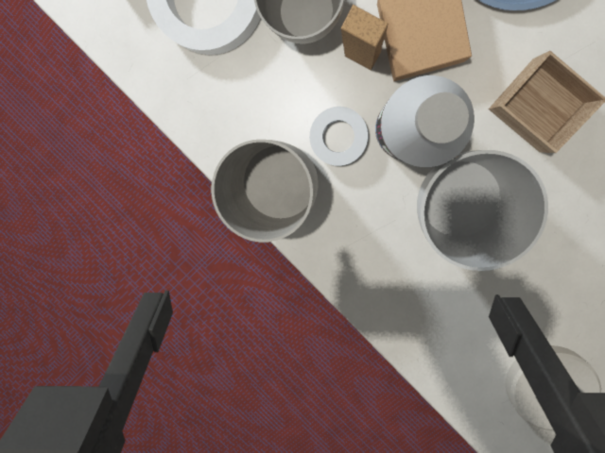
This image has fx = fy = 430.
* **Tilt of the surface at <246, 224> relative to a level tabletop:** 89 deg
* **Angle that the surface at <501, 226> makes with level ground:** 79 deg
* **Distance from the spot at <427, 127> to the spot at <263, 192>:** 23.8 cm
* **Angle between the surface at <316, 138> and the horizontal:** 0 deg
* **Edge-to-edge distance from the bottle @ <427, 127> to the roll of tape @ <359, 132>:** 0.8 cm
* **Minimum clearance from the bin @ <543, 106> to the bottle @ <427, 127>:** 4.6 cm
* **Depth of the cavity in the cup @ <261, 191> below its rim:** 9.1 cm
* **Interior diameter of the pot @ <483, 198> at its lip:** 9.7 cm
